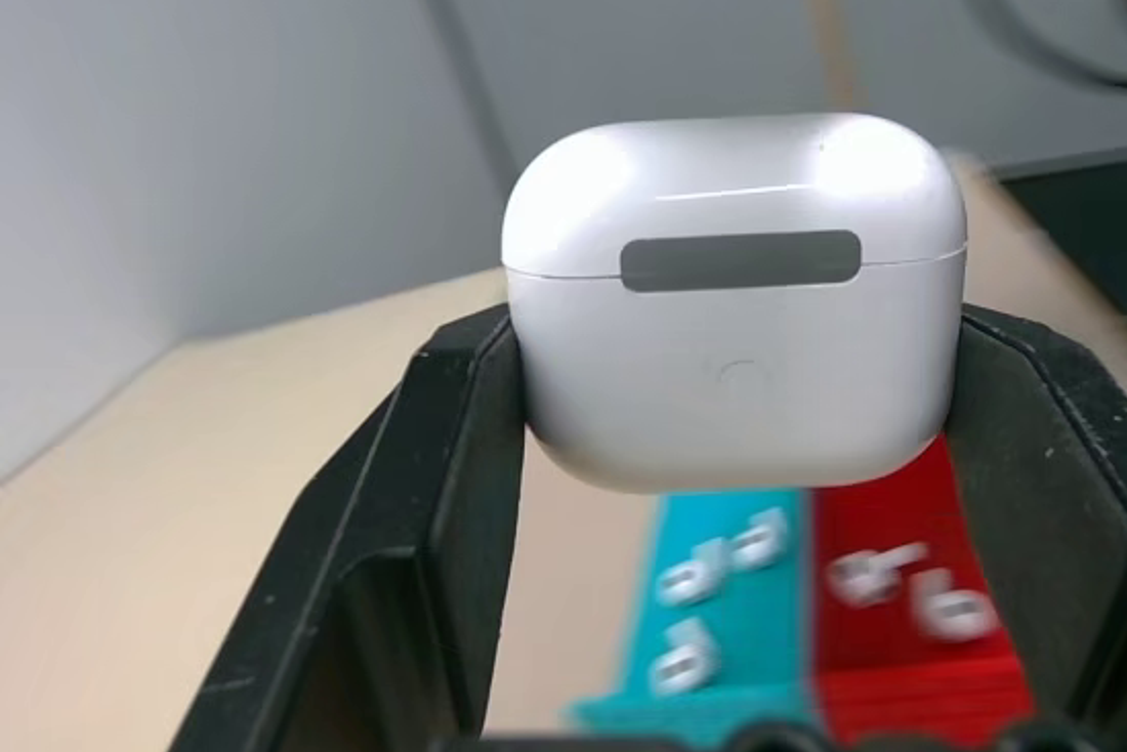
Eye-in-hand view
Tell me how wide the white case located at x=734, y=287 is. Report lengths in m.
0.049 m, roughly.
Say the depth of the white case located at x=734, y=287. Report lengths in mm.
Its depth is about 87 mm.
